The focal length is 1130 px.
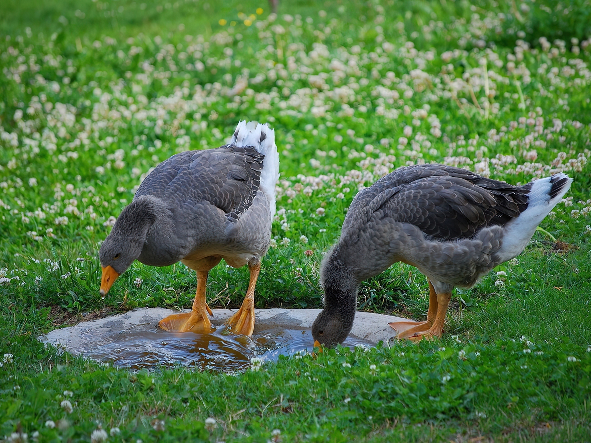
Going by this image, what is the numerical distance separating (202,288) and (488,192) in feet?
10.2

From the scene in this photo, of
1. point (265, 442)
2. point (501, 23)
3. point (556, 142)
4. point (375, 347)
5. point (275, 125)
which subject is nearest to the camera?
point (265, 442)

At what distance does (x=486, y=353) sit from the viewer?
803 centimetres

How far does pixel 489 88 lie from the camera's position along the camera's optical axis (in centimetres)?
1896

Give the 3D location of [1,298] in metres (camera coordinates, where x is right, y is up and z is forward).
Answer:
(-2.88, -0.75, 11.10)

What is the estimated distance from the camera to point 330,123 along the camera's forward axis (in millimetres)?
18514

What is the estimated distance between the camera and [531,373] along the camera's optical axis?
738 cm

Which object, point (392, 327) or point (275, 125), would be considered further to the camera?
point (275, 125)

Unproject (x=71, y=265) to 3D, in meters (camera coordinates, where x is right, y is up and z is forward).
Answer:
(-2.37, -0.46, 12.01)

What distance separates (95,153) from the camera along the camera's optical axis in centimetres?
1826

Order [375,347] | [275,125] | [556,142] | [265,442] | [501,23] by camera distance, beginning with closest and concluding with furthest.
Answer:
[265,442]
[375,347]
[556,142]
[275,125]
[501,23]

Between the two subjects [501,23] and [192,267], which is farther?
[501,23]

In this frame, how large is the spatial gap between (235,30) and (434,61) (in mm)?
6948

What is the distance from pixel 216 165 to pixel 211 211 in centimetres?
111

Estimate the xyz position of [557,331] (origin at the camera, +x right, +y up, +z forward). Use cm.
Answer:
(206, -87, 890)

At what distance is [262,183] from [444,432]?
5.79m

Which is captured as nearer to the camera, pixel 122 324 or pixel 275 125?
pixel 122 324

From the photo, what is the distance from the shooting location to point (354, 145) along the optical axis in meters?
17.2

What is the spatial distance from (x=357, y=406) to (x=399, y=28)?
18.2 meters

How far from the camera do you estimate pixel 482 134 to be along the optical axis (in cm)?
1683

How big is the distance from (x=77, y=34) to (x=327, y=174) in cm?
1371

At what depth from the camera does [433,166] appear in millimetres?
10676

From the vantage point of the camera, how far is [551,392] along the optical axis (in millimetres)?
7093
